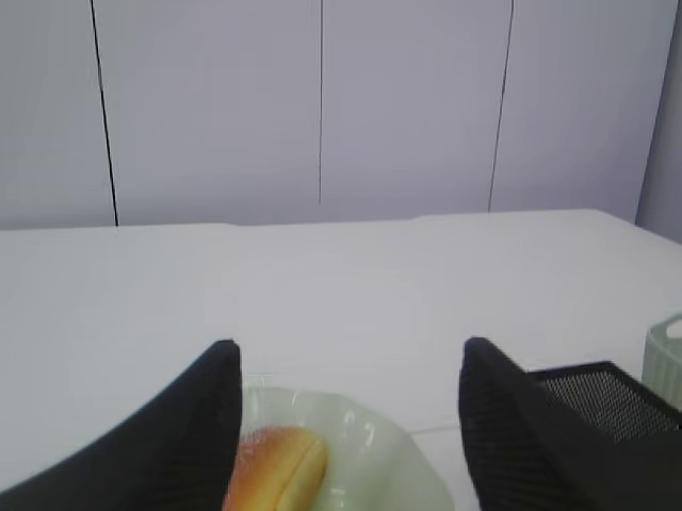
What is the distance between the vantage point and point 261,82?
37.29 inches

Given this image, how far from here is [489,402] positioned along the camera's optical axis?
9.8 centimetres

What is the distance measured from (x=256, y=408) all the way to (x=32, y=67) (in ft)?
2.514

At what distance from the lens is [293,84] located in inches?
37.75

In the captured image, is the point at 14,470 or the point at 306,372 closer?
the point at 14,470

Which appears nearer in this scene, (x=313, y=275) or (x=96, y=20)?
(x=313, y=275)

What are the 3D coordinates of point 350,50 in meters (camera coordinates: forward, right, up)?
(0.957, 0.014, 0.341)

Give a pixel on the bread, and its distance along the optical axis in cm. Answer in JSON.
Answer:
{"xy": [278, 473], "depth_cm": 32.6}

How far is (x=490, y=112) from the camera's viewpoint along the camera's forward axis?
3.444ft

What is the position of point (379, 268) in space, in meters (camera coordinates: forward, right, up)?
(0.802, 0.057, -0.047)

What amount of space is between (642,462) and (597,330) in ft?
2.063

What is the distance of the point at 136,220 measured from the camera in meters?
0.997

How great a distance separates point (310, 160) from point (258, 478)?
29.86 inches

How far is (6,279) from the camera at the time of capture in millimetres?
714

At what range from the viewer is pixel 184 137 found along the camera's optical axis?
0.956 metres

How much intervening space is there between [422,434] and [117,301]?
42.1 cm

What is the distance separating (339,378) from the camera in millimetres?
520

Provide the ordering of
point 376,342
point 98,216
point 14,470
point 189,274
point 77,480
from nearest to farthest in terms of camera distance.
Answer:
1. point 77,480
2. point 14,470
3. point 376,342
4. point 189,274
5. point 98,216
